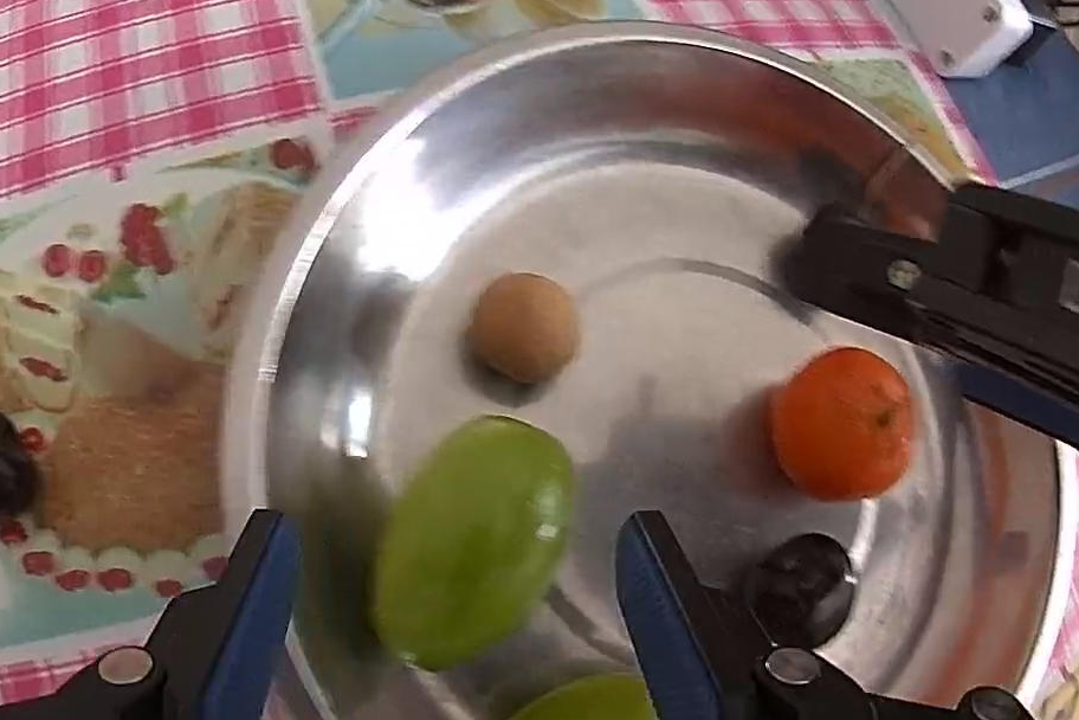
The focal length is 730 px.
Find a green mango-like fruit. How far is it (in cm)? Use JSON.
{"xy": [471, 545], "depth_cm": 13.7}
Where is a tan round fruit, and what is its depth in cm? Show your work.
Location: (524, 326)
Edge pixels: (476, 302), (575, 351)
Span in pixels = √((575 - 476)² + (351 - 302)²) = 110 px
Actual span ≈ 2.6 cm
Depth = focal length × actual span / span in pixels = 730 × 2.6 / 110 = 17.3 cm
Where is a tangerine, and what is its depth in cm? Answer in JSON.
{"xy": [840, 423], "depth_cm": 15.5}
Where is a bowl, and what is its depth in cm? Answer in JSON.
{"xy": [648, 166], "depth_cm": 20.5}
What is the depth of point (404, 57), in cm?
21.1
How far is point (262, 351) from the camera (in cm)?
14.3
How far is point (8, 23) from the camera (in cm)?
19.8
